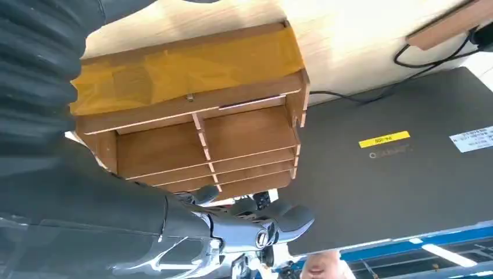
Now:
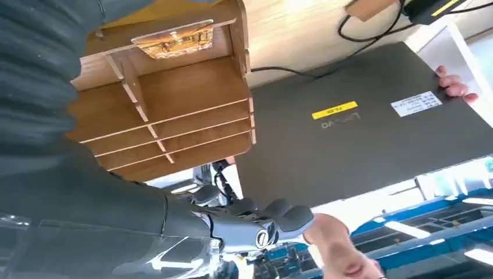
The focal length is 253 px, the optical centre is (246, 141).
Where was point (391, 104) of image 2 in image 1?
[450, 137]
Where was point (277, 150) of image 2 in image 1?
[320, 178]
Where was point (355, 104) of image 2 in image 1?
[407, 135]
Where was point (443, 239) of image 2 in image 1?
[491, 272]
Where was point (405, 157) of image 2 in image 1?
[466, 199]
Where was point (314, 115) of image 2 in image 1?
[362, 144]
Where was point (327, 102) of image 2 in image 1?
[375, 131]
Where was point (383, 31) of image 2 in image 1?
[445, 57]
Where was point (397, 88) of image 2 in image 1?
[458, 119]
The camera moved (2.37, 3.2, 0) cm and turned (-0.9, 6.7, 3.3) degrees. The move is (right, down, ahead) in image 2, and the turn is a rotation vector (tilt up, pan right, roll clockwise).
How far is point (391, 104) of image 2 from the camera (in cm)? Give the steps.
In image 1: (450, 137)
Lens distortion: small
Without the rotation = (450, 137) rotated by (0.9, -6.7, -3.3) degrees = (405, 124)
Disparity in y = 124 - 104 = 20 px
Pixels from centre = 124 - 141 = -17 px
Depth = (focal length * move down - pixels from centre * move ahead) / disparity = (253 * 3.2 - (-17) * 0) / 20 = (809.6 - 0) / 20 = 809.6 / 20 = 40.5 cm
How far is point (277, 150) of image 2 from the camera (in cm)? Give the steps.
In image 1: (320, 178)
Lens distortion: small
Without the rotation = (320, 178) rotated by (0.9, -6.7, -3.3) degrees = (291, 170)
Disparity in y = 170 - 150 = 20 px
Pixels from centre = 170 - 141 = 29 px
Depth = (focal length * move down - pixels from centre * move ahead) / disparity = (253 * 3.2 - 29 * 0) / 20 = (809.6 - 0) / 20 = 809.6 / 20 = 40.5 cm
